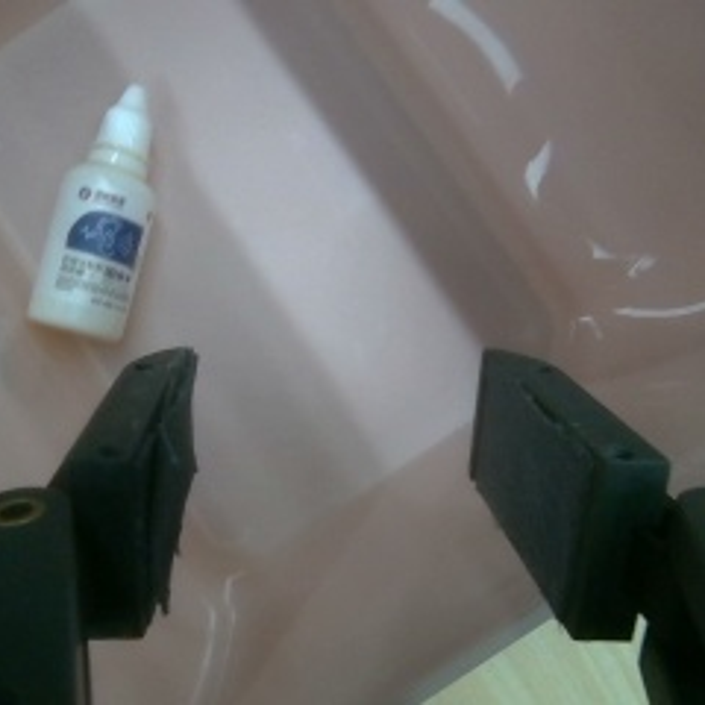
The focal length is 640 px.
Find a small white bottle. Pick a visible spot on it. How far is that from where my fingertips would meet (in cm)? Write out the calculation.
Where the fingertips would meet: at (325, 389), depth ≈ 11.2 cm
Small white bottle: at (104, 207), depth ≈ 18.9 cm
Ahead = object depth - fingertip depth = 18.9 - 11.2 = 7.7 cm
Right of the fingertips ≈ -6.0 cm
Down from the fingertips ≈ -5.0 cm
Distance = √(ahead² + right² + down²) = √(7.7² + (-6.0)² + (-5.0)²) = 11.0 cm
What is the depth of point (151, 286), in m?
0.224
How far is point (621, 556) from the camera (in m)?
0.072
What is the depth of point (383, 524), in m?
0.207
